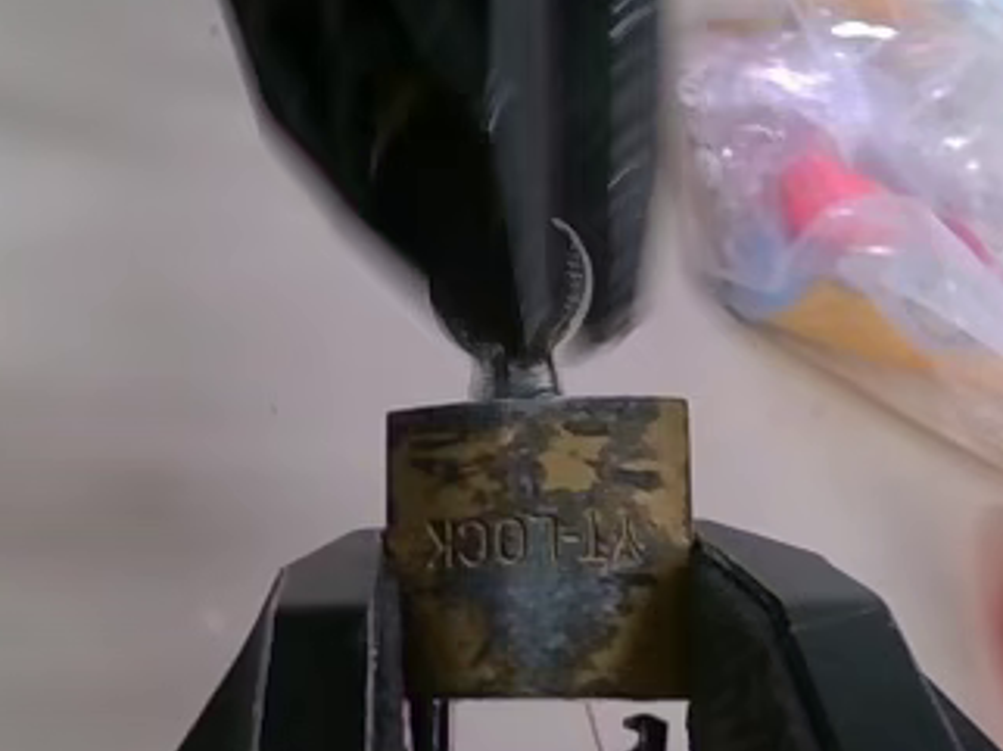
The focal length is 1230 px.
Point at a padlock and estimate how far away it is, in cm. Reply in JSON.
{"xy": [534, 509], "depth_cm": 9.4}
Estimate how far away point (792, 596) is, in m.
0.077
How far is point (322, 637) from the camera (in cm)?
8.0
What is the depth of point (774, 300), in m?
0.414
